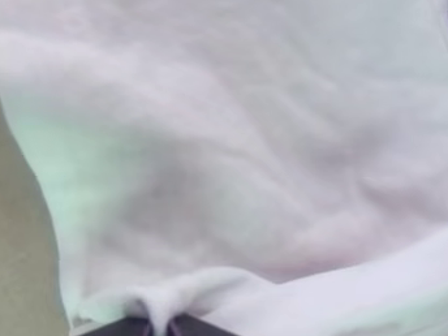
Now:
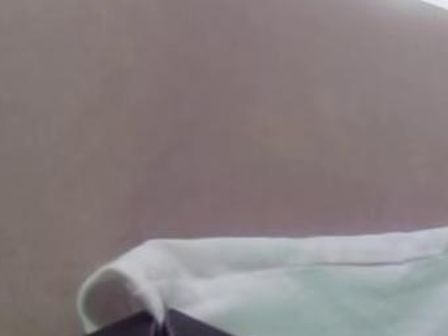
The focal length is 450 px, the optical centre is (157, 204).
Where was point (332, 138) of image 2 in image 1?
out of view
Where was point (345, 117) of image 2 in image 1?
out of view
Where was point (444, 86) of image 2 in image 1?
out of view
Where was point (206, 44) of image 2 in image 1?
out of view
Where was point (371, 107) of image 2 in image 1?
out of view
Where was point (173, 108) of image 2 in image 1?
out of view
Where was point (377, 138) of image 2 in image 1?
out of view
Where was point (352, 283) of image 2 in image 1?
out of view
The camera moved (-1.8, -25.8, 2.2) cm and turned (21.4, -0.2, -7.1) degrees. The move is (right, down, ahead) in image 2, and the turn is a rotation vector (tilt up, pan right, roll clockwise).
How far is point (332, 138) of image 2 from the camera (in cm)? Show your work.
Match in image 1: out of view, so can't triangulate
Estimated depth: about 18.7 cm
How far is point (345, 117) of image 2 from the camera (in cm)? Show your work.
Match in image 1: out of view, so can't triangulate
Estimated depth: about 19.2 cm
